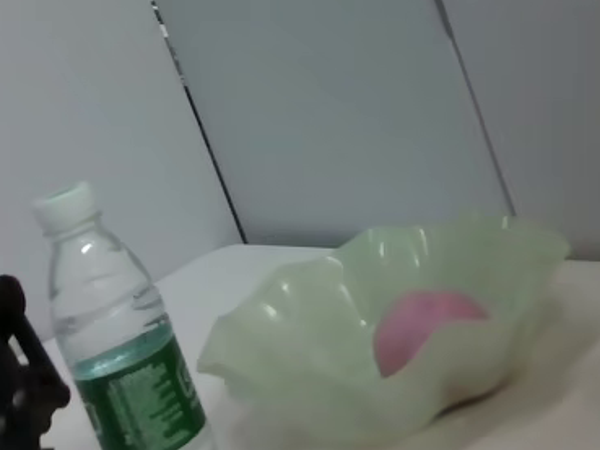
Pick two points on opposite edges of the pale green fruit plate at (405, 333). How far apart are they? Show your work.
True size ≈ 19.0 cm
Edges: (237, 396), (561, 259)
Apparent size = √((561 - 237)² + (396 - 259)²) = 352 px
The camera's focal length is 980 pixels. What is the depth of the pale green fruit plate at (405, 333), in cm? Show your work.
Distance from the camera = focal length · true size / apparent size = 980 · 19.0 / 352 = 52.9 cm
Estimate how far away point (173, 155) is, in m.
1.004
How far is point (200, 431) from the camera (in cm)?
53.6
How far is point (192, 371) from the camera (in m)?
0.712
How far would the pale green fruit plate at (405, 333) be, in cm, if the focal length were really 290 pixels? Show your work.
Distance from the camera = focal length · true size / apparent size = 290 · 19.0 / 352 = 15.7 cm
